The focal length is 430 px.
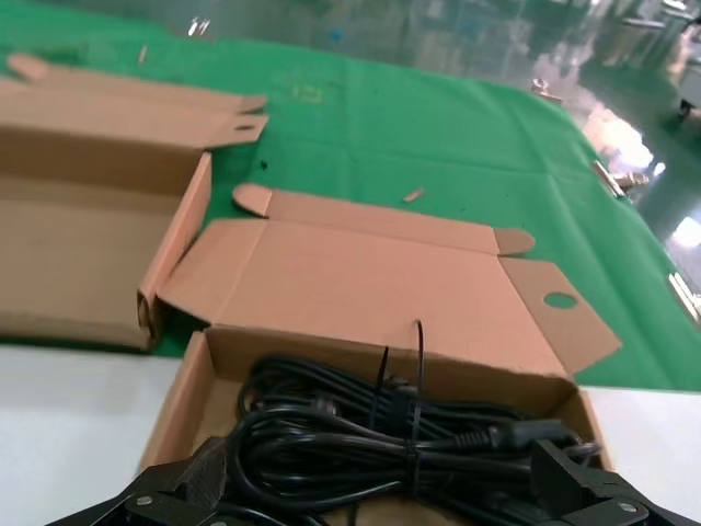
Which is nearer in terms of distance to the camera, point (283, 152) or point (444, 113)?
point (283, 152)

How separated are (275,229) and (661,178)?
2.893m

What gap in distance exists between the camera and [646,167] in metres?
2.598

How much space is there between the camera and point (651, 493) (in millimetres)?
294

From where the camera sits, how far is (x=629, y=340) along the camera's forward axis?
1.290 feet

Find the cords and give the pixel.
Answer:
[385, 437]

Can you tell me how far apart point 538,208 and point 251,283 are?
36.8cm

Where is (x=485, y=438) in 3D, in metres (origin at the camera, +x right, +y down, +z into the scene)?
(0.070, 0.091, 0.225)

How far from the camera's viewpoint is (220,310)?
0.274m

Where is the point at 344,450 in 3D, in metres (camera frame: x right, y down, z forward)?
(-0.004, 0.097, 0.224)

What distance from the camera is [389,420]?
0.247 meters

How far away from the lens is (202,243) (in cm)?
34.6

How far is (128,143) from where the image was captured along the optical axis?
1.251 feet

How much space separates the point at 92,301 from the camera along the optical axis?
31.8 cm

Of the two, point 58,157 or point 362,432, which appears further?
point 58,157

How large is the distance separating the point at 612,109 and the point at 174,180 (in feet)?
11.795

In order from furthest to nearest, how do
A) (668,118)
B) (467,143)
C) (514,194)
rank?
1. (668,118)
2. (467,143)
3. (514,194)

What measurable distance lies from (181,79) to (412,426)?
547 mm
